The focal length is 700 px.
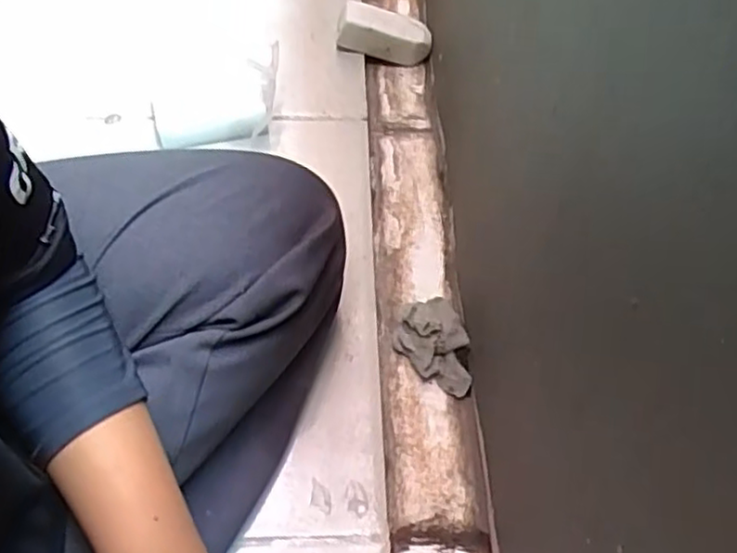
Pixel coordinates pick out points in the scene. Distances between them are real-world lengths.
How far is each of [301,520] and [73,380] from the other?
0.678 ft

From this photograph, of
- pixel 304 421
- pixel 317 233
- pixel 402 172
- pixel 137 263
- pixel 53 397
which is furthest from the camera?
pixel 402 172

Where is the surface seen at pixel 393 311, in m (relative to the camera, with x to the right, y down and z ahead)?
(0.021, 0.029, 0.591)

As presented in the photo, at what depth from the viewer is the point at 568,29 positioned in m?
0.518

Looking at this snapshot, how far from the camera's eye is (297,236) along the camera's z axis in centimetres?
45.0

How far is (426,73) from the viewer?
73.7 cm

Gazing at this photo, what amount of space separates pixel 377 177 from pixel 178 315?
0.303m

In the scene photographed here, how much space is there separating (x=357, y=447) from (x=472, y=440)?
0.092 m

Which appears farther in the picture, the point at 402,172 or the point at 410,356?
the point at 402,172

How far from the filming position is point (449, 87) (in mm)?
706

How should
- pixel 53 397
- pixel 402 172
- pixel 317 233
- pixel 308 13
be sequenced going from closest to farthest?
pixel 53 397 → pixel 317 233 → pixel 402 172 → pixel 308 13

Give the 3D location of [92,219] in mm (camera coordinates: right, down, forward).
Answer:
(-172, -35, 434)

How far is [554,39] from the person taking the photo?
536 mm

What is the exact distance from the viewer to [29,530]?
37.4cm

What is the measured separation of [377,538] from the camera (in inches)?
19.28

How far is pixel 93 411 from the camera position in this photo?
0.363 meters

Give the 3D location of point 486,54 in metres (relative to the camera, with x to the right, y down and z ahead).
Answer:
(0.107, -0.201, 0.630)

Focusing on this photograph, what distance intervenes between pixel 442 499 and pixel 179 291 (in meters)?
0.251

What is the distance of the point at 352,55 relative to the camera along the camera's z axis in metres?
0.723

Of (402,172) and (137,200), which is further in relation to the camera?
(402,172)

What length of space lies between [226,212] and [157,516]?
18.8 cm

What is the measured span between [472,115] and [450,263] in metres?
0.157

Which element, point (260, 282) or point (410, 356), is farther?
point (410, 356)
